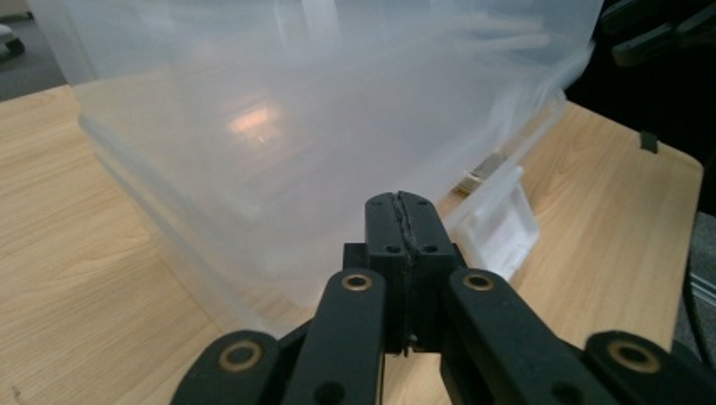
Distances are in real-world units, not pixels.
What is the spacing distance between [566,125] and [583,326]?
29.8cm

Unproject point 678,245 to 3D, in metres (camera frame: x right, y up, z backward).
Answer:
(0.308, -0.041, -0.351)

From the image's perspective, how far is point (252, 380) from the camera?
0.167ft

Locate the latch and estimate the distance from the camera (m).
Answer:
(497, 225), 0.243 m

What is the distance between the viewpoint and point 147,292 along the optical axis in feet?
0.825

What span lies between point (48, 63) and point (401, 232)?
1.833m

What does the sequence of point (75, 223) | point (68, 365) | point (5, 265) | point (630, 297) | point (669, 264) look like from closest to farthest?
1. point (68, 365)
2. point (5, 265)
3. point (75, 223)
4. point (630, 297)
5. point (669, 264)

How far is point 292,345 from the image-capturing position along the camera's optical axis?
6.5 centimetres

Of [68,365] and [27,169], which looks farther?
[27,169]

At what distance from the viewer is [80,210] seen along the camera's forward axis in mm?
289

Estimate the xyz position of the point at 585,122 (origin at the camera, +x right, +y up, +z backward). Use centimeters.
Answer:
(30.5, 10.9, -49.1)

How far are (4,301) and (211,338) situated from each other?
135 millimetres

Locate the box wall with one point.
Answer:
(279, 127)

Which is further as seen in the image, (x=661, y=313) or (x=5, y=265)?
(x=661, y=313)

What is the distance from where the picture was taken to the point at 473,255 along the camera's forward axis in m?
0.219

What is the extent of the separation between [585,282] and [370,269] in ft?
0.978

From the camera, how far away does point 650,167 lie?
17.08 inches

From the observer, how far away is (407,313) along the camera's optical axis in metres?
0.083

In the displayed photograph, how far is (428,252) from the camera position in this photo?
0.278 feet
